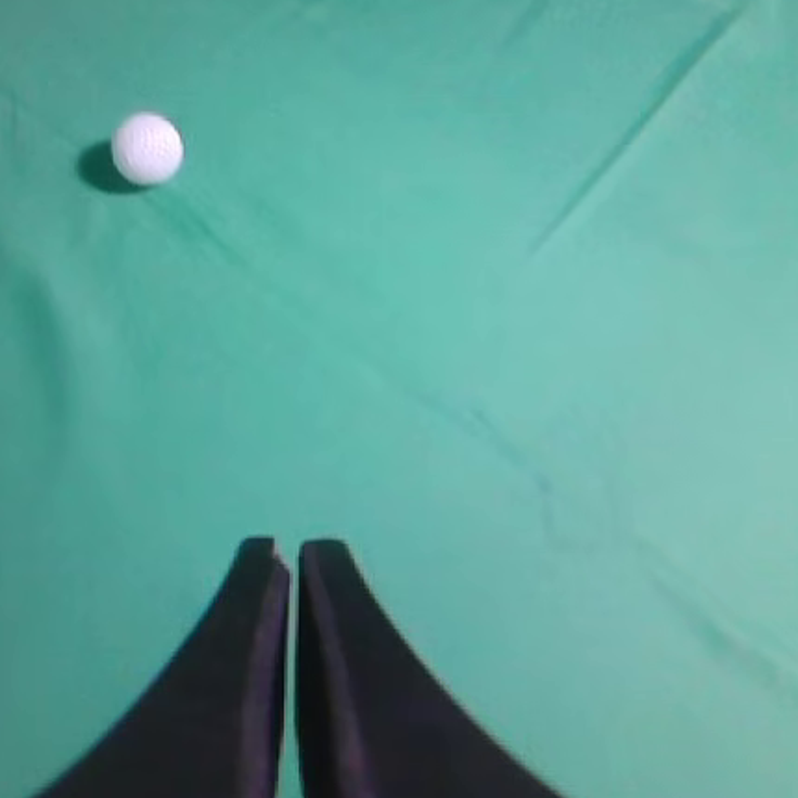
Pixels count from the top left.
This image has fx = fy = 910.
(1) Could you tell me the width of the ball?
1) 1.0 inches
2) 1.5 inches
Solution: 2
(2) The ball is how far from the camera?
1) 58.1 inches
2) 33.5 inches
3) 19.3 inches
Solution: 3
